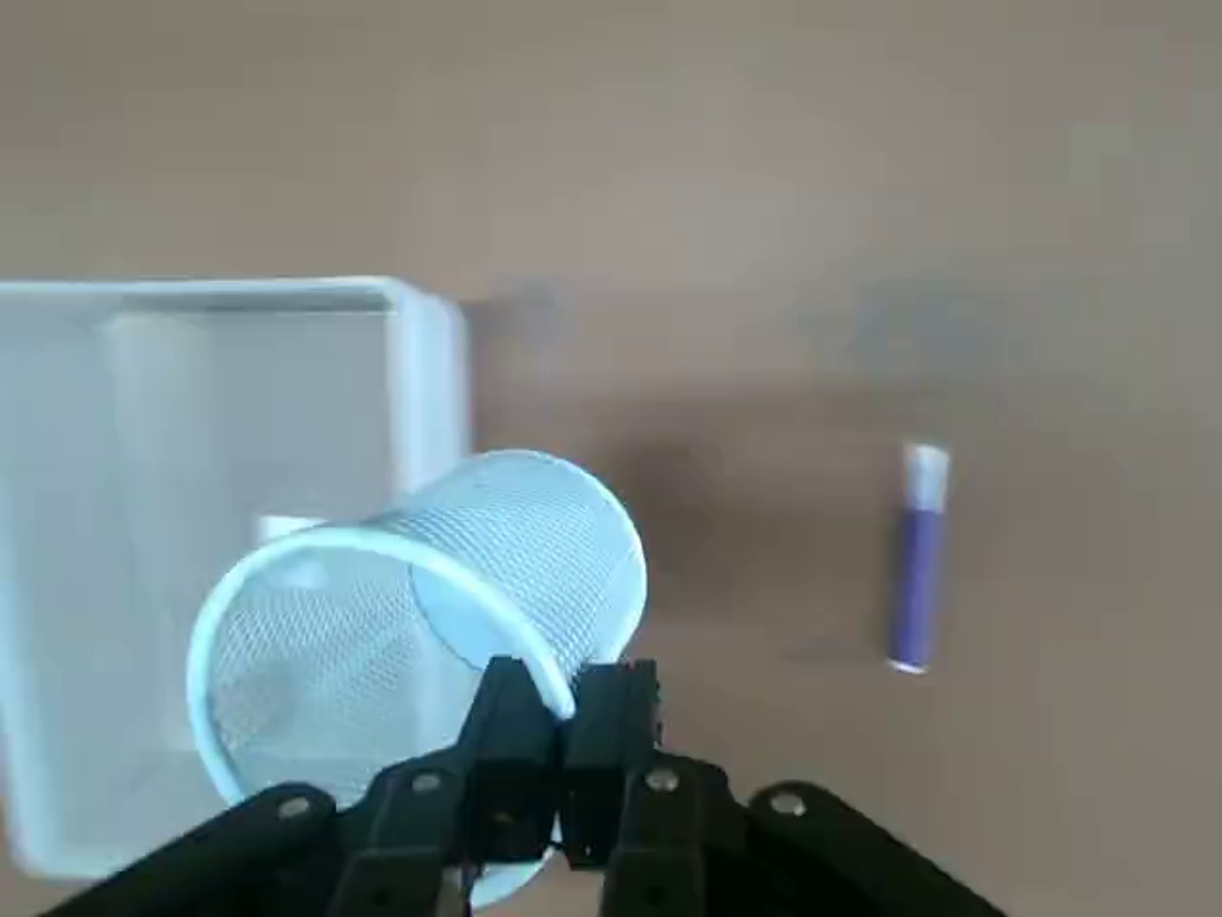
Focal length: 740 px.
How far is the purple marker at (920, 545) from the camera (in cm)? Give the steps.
Real size ≈ 13.5 cm
Opposite edges: (912, 673), (927, 444)
Apparent size = √((927 − 912)² + (673 − 444)²) = 229 px
Depth = focal length × real size ÷ apparent size = 740 × 13.5 ÷ 229 = 43.6 cm
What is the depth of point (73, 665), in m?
0.441
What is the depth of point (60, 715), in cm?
43.5
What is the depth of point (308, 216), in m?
0.411
